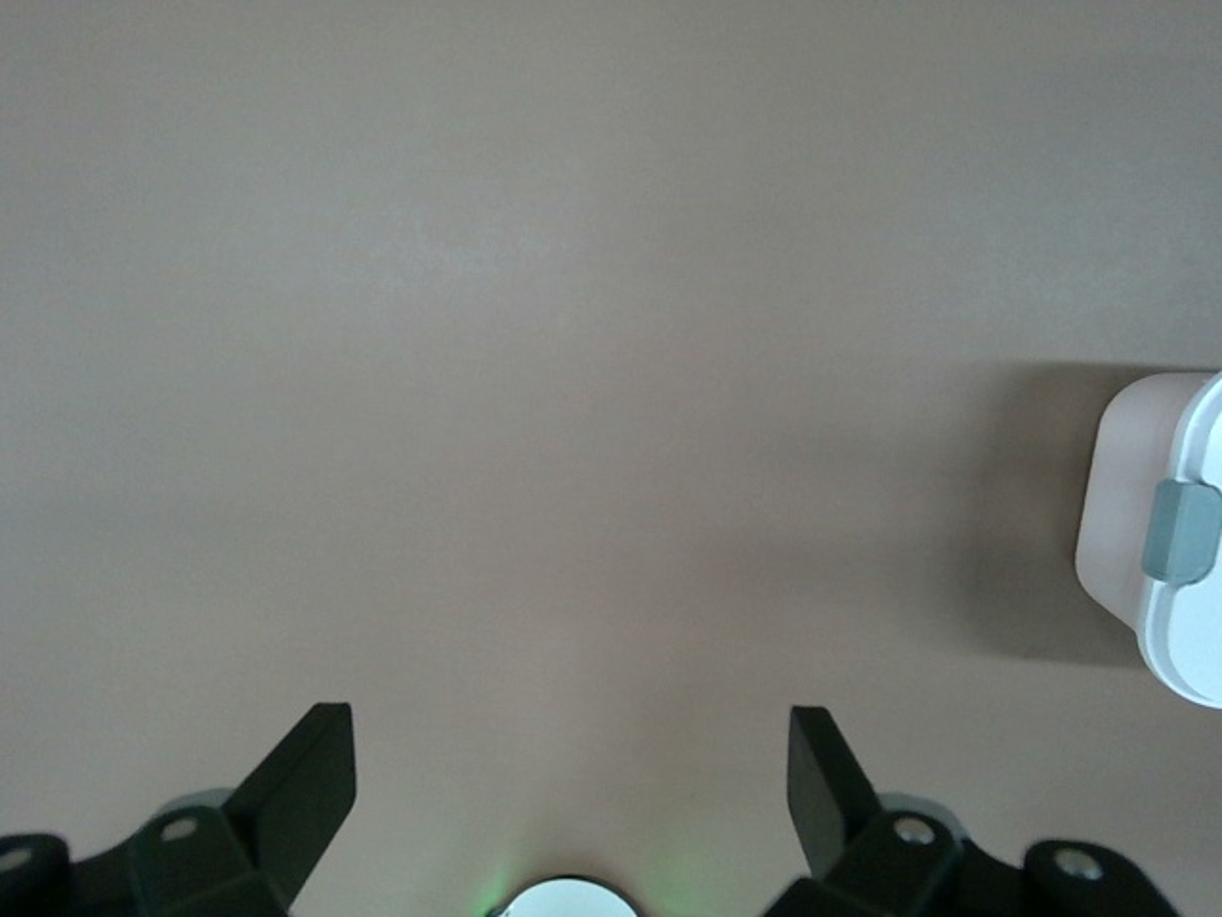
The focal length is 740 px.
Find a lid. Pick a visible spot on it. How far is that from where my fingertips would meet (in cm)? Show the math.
Where the fingertips would meet: at (570, 746), depth ~ 16.4 cm
Lid: at (1180, 616), depth ~ 47.3 cm
Ahead = object depth - fingertip depth = 47.3 - 16.4 = 30.9 cm
Right of the fingertips ~ 37.4 cm
Down from the fingertips ~ 3.4 cm
Straight-line distance = sqrt(ahead**2 + right**2 + down**2) = sqrt(30.9**2 + 37.4**2 + 3.4**2) = 48.6 cm
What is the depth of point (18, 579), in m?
0.69
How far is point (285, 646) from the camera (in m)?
0.69
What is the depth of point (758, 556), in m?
0.64
